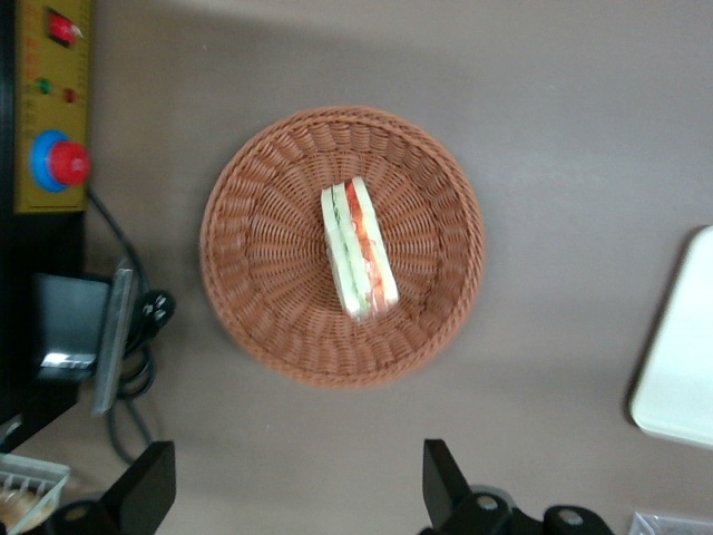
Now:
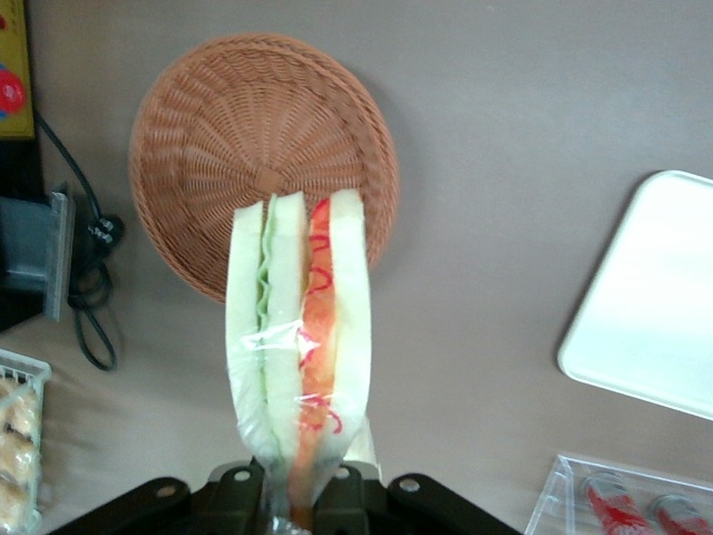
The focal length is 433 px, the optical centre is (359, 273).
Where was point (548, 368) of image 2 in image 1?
[620, 423]
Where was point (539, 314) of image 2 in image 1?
[608, 368]
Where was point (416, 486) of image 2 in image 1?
on the gripper
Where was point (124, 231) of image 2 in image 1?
[174, 308]
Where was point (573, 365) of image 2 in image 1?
[646, 416]
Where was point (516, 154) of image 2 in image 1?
[579, 214]
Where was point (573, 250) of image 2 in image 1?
[635, 302]
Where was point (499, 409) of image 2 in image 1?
[574, 470]
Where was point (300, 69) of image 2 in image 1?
[384, 140]
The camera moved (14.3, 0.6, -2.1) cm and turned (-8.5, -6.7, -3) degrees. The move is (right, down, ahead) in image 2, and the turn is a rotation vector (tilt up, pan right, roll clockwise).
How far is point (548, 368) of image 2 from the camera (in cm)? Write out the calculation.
In image 1: (620, 423)
Lens distortion: small
Without the rotation = (620, 423) rotated by (8.5, 6.7, 3) degrees = (674, 378)
Disparity in x = 674 - 548 = 126 px
Pixels from centre = 674 - 359 = 315 px
Depth = (focal length · move right - pixels from centre · move ahead) / disparity = (433 · 14.3 - 315 · (-2.1)) / 126 = (6191.9 - (-661.5)) / 126 = 6853.4 / 126 = 54.4 cm
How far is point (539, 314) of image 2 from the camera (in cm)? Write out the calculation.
In image 1: (608, 368)
Lens distortion: small
Without the rotation = (608, 368) rotated by (8.5, 6.7, 3) degrees = (669, 322)
Disparity in x = 669 - 539 = 130 px
Pixels from centre = 669 - 359 = 310 px
Depth = (focal length · move right - pixels from centre · move ahead) / disparity = (433 · 14.3 - 310 · (-2.1)) / 130 = (6191.9 - (-651)) / 130 = 6842.9 / 130 = 52.6 cm
